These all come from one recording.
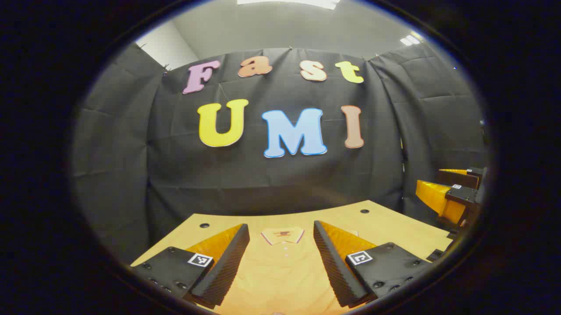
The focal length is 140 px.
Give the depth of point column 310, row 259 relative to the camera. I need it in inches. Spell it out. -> fourteen inches
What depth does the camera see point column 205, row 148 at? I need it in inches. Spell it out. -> thirty-two inches
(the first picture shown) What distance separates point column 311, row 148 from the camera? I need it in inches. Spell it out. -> thirty-three inches
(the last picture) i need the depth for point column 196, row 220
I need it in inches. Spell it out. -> twenty-five inches
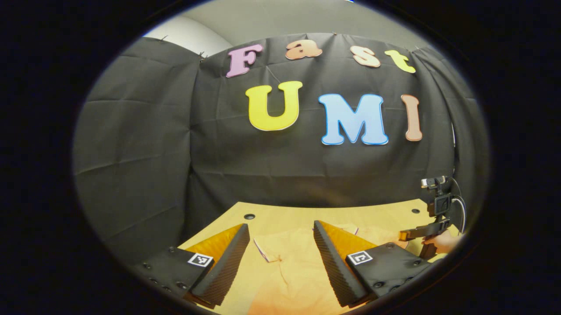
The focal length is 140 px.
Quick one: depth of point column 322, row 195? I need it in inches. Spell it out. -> twenty-nine inches
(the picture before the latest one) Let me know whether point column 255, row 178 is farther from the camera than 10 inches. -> yes
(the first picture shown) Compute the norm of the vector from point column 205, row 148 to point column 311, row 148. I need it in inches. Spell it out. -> twenty-seven inches
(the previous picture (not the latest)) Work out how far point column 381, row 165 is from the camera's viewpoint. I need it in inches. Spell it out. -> thirty-two inches
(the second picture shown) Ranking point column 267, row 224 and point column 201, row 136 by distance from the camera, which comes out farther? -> point column 201, row 136
